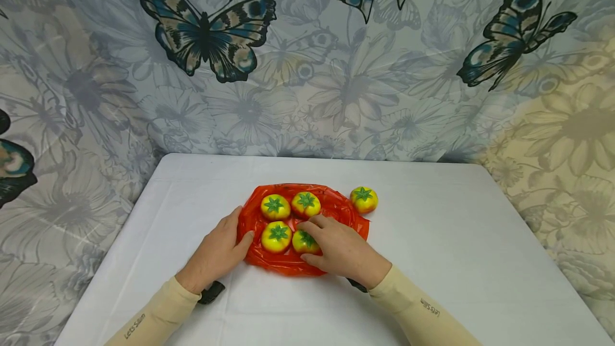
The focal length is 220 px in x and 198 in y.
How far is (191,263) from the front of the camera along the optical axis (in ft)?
1.23

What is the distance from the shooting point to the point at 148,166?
0.64 metres

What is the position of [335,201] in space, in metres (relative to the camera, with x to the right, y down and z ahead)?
(0.088, 0.078, 0.557)

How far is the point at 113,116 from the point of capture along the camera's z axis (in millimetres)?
516

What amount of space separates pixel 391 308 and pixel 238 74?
0.55 metres

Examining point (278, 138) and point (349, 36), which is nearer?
point (349, 36)

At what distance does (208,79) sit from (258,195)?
297 millimetres

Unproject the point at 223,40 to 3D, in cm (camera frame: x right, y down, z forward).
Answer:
(-14.1, -27.2, 41.4)

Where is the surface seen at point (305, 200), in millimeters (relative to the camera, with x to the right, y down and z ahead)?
(12, 73, 527)

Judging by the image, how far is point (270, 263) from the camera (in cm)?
44.2

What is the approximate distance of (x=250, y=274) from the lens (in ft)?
1.53

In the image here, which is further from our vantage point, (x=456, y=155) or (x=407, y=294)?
(x=456, y=155)

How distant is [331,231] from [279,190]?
228 millimetres

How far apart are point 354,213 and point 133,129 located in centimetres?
61.0

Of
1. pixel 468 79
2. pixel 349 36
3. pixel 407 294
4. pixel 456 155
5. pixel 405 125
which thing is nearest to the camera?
pixel 407 294

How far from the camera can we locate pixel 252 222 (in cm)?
49.7

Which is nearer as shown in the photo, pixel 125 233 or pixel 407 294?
pixel 407 294

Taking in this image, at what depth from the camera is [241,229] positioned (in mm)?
488

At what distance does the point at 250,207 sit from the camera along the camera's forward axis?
0.50 meters

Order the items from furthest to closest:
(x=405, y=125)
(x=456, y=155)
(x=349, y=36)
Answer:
1. (x=456, y=155)
2. (x=405, y=125)
3. (x=349, y=36)

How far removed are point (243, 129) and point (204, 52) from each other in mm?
218

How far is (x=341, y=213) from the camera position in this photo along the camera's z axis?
0.54 metres

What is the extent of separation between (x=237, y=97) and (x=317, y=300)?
512mm
